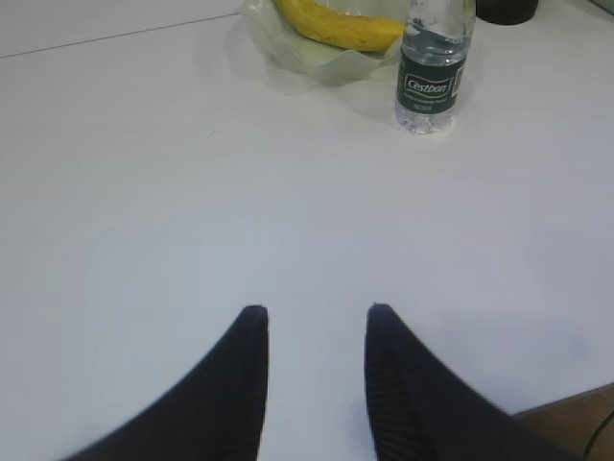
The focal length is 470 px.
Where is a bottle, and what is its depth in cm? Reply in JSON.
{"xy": [439, 24], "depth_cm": 39.5}
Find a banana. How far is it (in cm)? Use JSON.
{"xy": [317, 21], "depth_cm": 57.6}
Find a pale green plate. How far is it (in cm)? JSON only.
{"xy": [327, 62], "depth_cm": 50.8}
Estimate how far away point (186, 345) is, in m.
0.356
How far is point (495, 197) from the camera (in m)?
0.424
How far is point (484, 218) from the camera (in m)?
0.410
